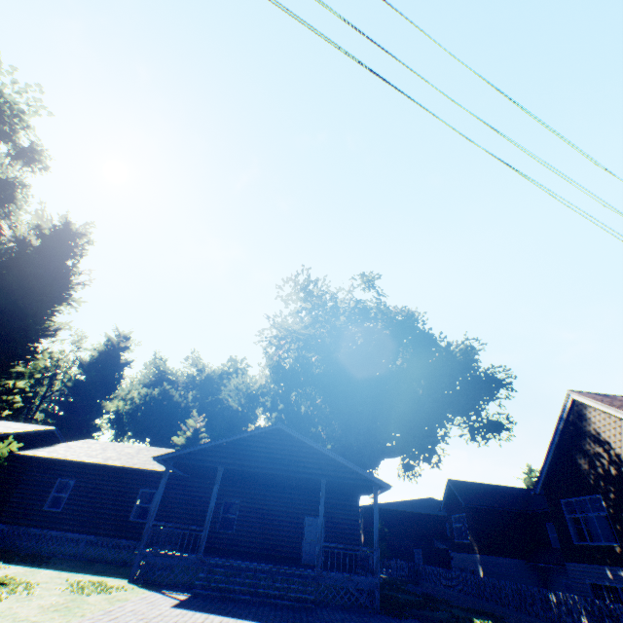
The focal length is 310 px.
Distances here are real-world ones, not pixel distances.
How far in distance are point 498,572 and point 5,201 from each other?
59088 millimetres

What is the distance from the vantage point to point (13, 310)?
36.0ft

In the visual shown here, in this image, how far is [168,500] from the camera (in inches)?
723

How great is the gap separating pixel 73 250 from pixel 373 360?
89.5 ft

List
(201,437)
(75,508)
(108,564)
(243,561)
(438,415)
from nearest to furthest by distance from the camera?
(243,561) → (108,564) → (75,508) → (438,415) → (201,437)

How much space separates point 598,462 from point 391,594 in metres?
13.6

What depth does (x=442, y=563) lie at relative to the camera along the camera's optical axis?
4291 cm

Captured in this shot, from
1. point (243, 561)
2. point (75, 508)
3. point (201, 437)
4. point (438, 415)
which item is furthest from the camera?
point (201, 437)

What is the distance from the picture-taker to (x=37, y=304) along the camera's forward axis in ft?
41.9

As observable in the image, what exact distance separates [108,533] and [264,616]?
12.7 meters

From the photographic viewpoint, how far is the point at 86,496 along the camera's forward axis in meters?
18.3

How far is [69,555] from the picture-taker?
16.8 m

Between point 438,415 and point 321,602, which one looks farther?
point 438,415

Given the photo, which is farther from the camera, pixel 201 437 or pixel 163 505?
pixel 201 437

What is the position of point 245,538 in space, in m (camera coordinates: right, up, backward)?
(-3.69, -12.77, -17.50)

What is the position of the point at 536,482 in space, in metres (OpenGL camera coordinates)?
(13.86, -10.51, -19.16)

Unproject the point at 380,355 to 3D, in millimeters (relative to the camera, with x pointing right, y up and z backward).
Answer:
(7071, -4563, -32094)

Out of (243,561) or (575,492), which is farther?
(575,492)

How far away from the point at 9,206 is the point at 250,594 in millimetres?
44039

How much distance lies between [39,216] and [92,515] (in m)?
16.3

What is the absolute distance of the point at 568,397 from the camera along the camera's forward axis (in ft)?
57.7

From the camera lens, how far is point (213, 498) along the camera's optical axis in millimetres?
14289

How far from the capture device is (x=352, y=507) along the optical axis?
61.1 feet
